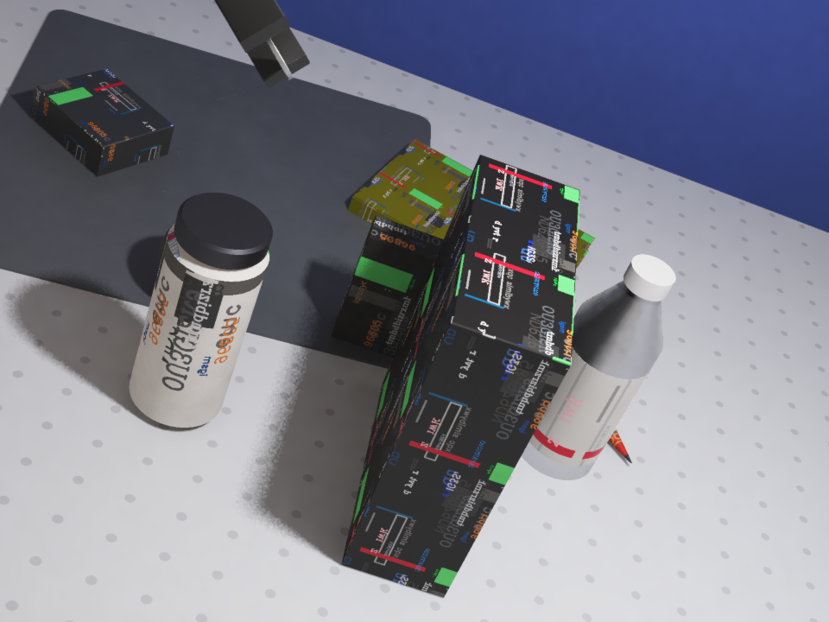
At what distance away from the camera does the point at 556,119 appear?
1.400 metres

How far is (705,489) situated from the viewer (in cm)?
94.3

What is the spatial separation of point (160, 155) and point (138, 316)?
0.187m

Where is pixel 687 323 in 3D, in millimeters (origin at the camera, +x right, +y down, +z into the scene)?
(229, 10, 1094)

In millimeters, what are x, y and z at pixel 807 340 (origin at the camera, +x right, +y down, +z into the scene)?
(341, 26, 1134)

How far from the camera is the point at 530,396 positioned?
684mm

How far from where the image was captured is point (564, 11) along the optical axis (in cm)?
132.7

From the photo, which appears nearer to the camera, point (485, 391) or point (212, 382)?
point (485, 391)

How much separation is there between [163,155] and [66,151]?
0.249 feet

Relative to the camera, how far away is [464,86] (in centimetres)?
139.5

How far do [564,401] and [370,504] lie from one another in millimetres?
177

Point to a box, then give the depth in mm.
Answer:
(101, 121), 989 mm

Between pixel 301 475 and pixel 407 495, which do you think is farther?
pixel 301 475

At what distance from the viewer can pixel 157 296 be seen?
771 millimetres

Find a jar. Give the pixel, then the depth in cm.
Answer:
(200, 308), 75.5 cm

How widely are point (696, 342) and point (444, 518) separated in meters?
0.404

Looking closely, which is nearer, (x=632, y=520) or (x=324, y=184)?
(x=632, y=520)

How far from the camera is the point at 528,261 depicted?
0.724 m

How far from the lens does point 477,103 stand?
1261 mm
